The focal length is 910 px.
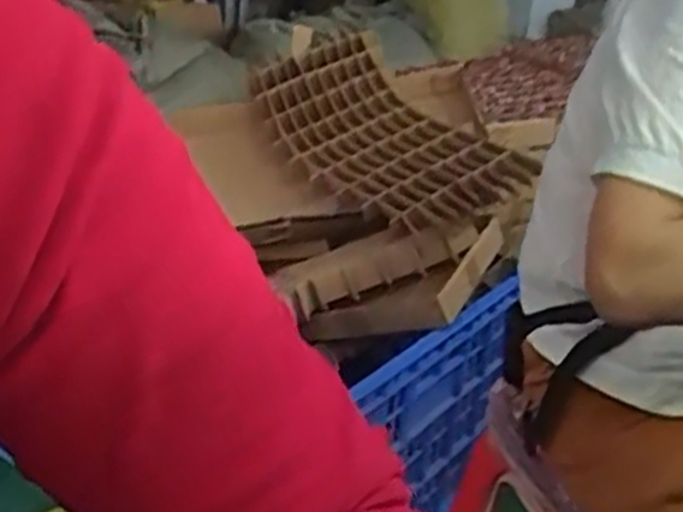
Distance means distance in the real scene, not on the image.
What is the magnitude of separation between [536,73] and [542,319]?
201.1 centimetres

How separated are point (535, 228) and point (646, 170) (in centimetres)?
26.2

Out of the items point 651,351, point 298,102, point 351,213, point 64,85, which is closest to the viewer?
point 64,85

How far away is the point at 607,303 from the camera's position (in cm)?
75.3

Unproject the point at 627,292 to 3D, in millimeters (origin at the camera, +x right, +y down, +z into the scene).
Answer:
(230, 30, 738)

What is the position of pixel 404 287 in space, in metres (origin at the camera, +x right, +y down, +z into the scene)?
(0.108, 0.055, 1.561)

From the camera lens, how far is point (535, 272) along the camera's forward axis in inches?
38.73

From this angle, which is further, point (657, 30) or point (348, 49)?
point (348, 49)

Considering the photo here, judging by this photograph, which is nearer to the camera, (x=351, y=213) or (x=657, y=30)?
(x=657, y=30)

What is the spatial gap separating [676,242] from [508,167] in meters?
0.85

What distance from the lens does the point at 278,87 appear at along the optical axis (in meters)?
1.86

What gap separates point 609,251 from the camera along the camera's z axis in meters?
0.76

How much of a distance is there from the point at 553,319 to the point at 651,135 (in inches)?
11.15

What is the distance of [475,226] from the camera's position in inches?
61.66

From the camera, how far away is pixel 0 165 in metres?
0.22

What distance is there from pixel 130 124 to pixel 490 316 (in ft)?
4.60

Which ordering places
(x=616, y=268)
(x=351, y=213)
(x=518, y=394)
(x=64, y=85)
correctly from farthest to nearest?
(x=351, y=213), (x=518, y=394), (x=616, y=268), (x=64, y=85)

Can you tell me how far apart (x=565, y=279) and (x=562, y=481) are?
23.5cm

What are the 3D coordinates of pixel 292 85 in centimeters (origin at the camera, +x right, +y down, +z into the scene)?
(-9.7, -33.9, 180.5)

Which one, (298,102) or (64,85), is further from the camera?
(298,102)

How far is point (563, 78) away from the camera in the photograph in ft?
8.89

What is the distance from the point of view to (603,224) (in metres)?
0.77

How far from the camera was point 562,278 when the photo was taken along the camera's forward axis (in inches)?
36.77
